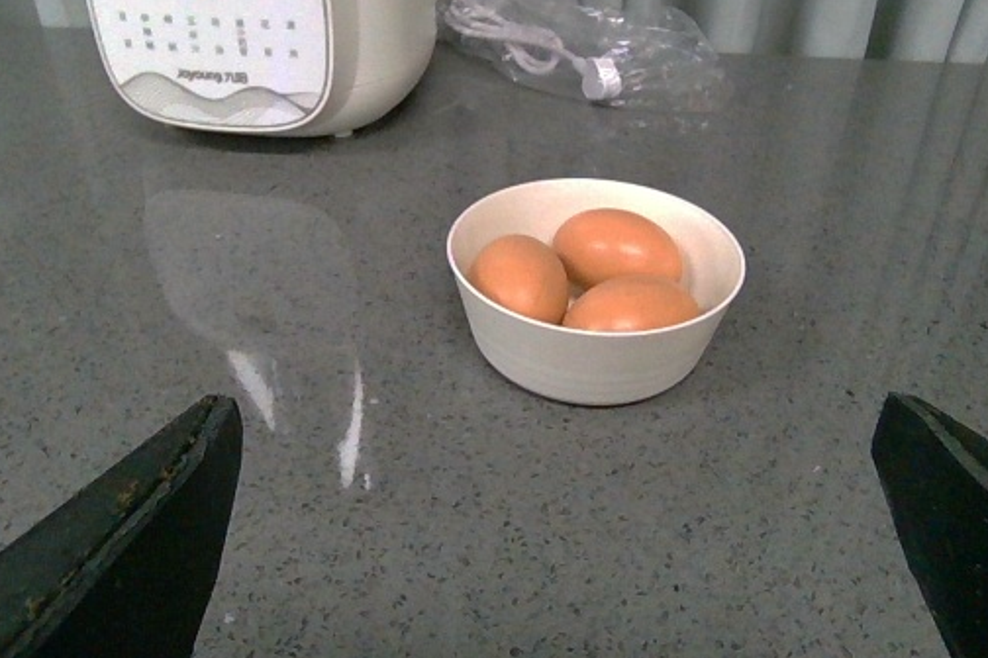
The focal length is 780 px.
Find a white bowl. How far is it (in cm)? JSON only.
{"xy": [598, 331], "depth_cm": 26.7}
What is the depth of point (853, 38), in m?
0.692
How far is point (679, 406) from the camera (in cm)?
30.2
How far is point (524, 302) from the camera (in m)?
0.300
